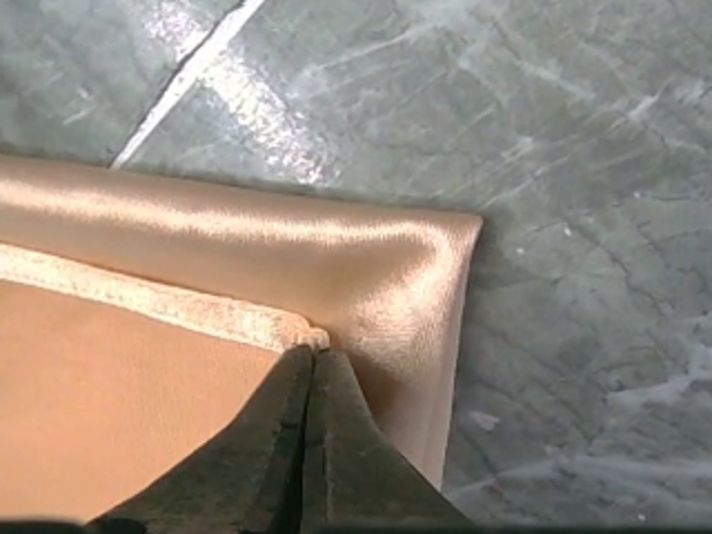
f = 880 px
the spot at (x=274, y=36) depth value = 14.6cm
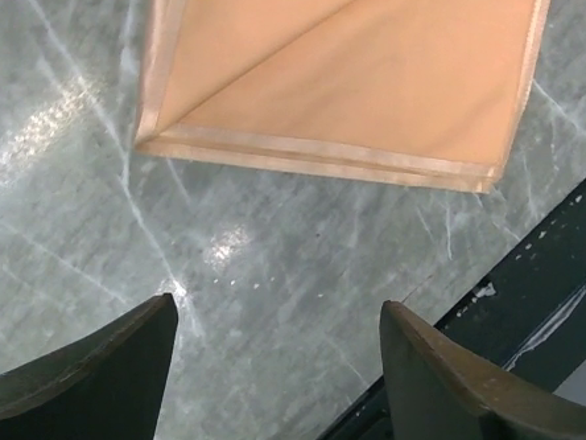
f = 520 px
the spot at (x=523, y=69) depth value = 34.4cm
